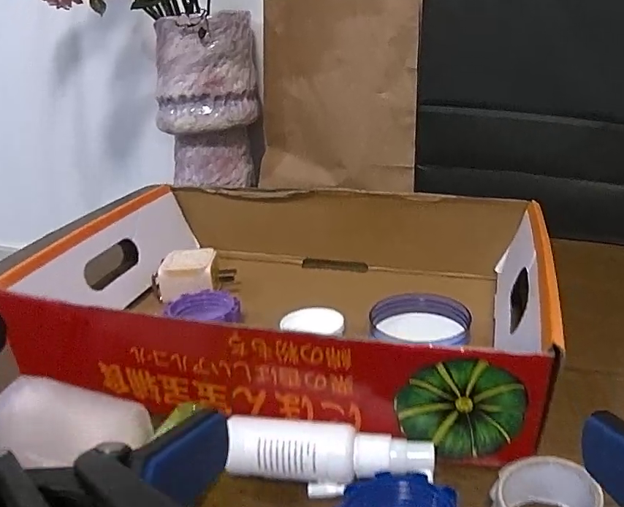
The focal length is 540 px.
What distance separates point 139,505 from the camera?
71mm

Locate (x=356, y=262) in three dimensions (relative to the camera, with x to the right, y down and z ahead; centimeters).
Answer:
(3.8, 0.8, 47.2)

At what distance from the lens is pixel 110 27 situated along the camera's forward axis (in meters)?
0.79

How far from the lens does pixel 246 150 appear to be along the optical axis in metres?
0.71

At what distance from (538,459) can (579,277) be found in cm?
27.6

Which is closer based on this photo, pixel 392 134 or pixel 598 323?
pixel 598 323

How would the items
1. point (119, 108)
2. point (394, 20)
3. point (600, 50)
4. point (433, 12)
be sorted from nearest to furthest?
point (600, 50), point (433, 12), point (394, 20), point (119, 108)

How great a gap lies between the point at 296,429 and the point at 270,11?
0.57 m

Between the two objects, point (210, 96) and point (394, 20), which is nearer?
point (394, 20)

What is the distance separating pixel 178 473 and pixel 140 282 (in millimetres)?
352

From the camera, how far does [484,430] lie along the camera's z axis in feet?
0.75

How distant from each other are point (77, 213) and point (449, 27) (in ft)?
2.46

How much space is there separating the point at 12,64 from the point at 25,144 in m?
0.16

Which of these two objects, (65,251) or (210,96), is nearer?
(65,251)

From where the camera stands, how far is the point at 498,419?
0.22 meters

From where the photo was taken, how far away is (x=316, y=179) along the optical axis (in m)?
0.66

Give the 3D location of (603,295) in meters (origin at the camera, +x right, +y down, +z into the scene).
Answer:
(0.239, 0.033, 0.401)

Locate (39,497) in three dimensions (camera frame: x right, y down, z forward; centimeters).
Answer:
(-4.3, 3.5, 6.9)

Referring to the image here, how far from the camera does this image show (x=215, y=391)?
26.9 centimetres

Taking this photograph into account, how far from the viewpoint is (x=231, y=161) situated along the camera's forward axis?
26.98 inches

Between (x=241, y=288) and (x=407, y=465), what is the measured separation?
253 millimetres

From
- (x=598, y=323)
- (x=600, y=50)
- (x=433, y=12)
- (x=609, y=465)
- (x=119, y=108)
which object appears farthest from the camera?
(x=119, y=108)

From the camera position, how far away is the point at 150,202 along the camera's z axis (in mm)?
471
